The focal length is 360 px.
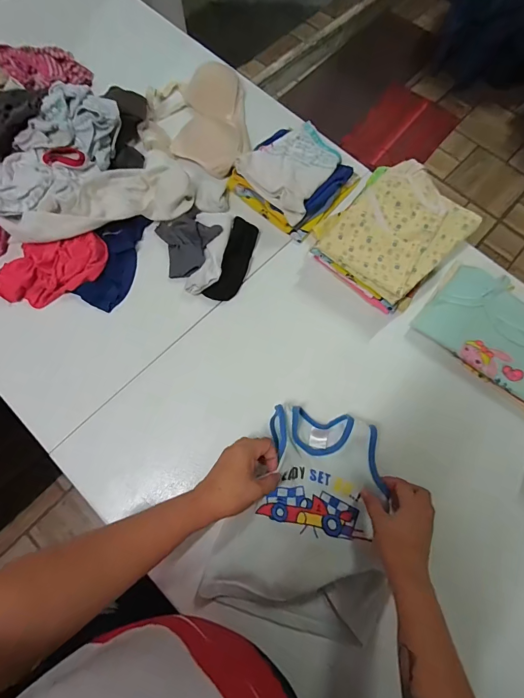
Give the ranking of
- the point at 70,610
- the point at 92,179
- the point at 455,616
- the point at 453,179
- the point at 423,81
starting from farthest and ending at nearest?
the point at 423,81, the point at 453,179, the point at 92,179, the point at 455,616, the point at 70,610

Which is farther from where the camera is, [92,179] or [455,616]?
[92,179]

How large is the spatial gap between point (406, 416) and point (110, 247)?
57.7cm

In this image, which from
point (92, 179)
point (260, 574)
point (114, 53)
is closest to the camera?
point (260, 574)

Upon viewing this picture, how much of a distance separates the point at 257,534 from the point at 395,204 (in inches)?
20.92

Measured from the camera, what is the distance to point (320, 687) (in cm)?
45.8

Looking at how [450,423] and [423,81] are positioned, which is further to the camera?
[423,81]

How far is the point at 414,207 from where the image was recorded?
56.5 centimetres

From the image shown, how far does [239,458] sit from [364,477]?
0.197 m

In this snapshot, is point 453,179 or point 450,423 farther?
point 453,179

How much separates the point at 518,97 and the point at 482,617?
7.611 feet

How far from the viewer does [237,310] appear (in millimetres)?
616

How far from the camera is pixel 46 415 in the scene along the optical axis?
1.863 feet

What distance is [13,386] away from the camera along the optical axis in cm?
55.4

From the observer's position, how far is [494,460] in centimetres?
56.4

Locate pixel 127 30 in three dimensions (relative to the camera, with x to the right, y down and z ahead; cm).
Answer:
(-30.1, -71.4, 81.0)

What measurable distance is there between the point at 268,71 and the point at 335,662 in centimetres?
229.4

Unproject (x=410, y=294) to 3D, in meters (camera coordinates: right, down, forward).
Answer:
(0.253, -0.093, 0.613)

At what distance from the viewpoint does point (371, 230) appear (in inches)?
22.55

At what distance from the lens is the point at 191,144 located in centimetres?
68.8

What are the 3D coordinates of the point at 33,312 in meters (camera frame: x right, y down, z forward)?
(-0.372, -0.059, 0.587)

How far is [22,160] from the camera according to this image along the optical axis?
0.620 meters

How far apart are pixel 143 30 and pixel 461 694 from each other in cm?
121.4
